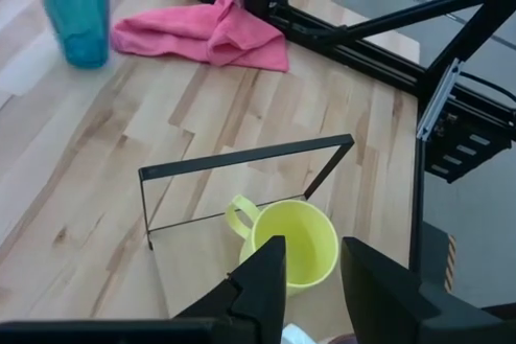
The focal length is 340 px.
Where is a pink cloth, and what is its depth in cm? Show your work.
Location: (207, 37)
Endpoints: (117, 22), (285, 38)
Apparent span = sqrt((285 - 117)**2 + (38 - 22)**2) = 169 px
True span ~ 29.1 cm
Distance from the camera = focal length * true span / apparent span = 340 * 29.1 / 169 = 58.5 cm
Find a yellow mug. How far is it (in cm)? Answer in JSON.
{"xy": [296, 246], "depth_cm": 38.8}
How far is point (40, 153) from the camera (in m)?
0.417
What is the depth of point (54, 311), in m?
0.350
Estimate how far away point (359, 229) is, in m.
0.510
